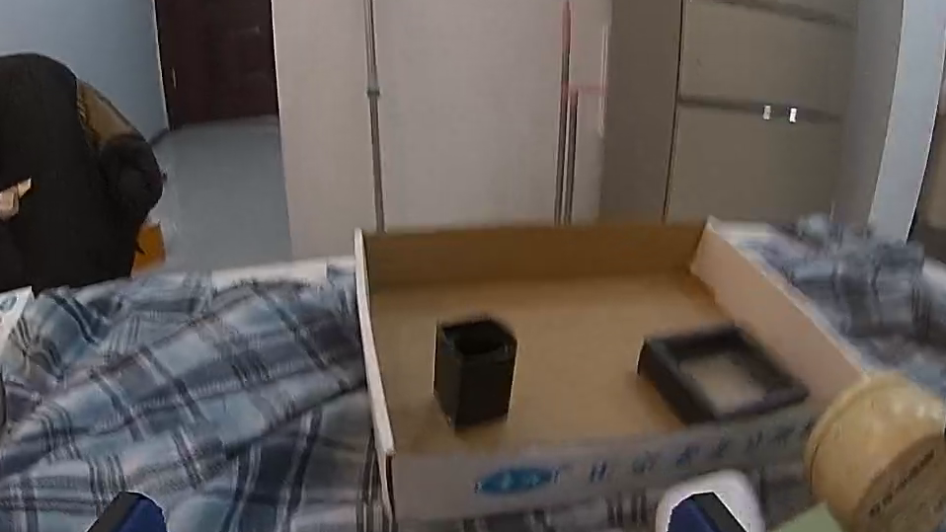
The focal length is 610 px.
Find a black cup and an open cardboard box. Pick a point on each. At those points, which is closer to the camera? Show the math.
Black cup: at (474, 371), depth: about 25.4 cm
Open cardboard box: at (578, 465), depth: about 21.7 cm
Comparison: 21.7 < 25.4
Closer to the camera: open cardboard box
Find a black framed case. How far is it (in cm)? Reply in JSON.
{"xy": [721, 373], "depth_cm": 29.7}
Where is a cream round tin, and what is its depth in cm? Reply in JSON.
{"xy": [889, 470], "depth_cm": 16.7}
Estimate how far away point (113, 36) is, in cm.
300.4
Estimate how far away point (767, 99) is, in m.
1.19
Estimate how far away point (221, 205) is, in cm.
266.1
